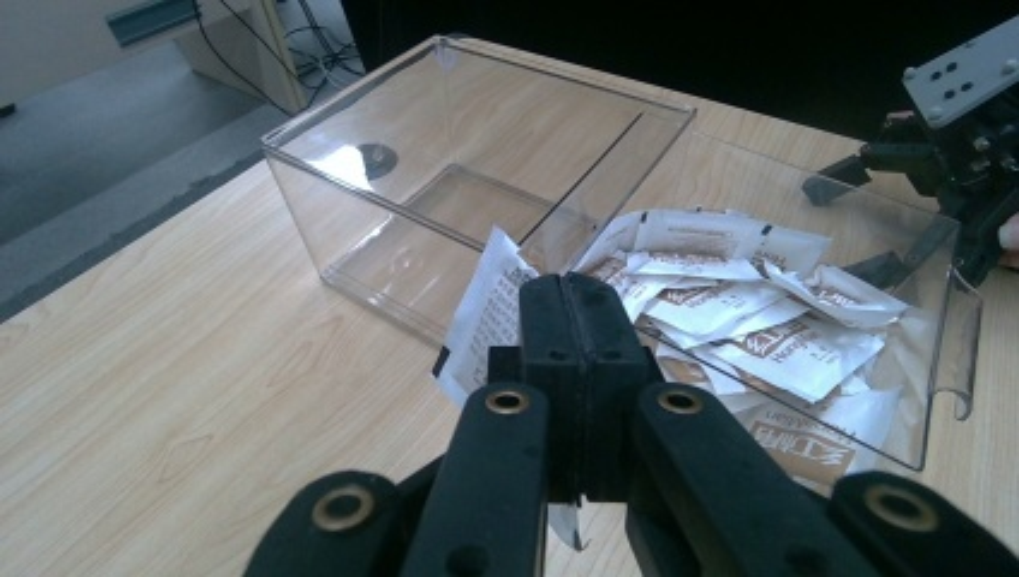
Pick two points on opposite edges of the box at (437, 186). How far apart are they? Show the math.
True size ≈ 20.8 cm
Opposite edges: (315, 261), (601, 88)
Size in the image = √((601 - 315)² + (261 - 88)²) = 334 px
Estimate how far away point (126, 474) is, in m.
0.273
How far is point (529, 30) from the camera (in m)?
1.071
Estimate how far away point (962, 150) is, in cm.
28.7
